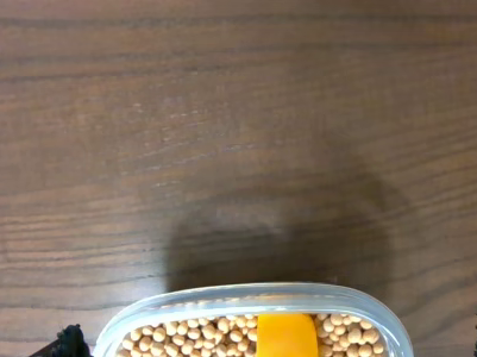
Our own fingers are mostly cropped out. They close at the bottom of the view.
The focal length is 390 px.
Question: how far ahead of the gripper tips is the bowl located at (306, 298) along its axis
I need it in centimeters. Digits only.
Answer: 8

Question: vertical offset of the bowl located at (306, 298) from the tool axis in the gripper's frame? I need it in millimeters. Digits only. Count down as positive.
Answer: 42

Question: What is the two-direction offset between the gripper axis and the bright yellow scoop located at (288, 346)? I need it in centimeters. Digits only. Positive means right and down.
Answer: (1, 7)

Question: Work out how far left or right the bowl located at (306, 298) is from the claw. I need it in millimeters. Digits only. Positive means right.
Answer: 17

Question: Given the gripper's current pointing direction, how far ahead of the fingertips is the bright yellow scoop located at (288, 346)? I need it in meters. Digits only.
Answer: 0.07

